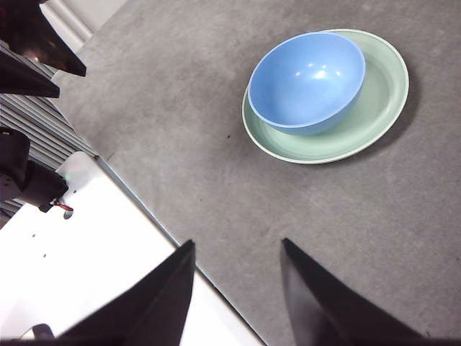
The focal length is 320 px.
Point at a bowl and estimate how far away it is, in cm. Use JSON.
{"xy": [305, 86], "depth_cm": 42.8}
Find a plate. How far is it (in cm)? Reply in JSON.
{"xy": [378, 107], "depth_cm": 38.1}
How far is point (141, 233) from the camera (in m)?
0.439
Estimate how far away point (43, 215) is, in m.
0.528
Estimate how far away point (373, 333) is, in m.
0.067
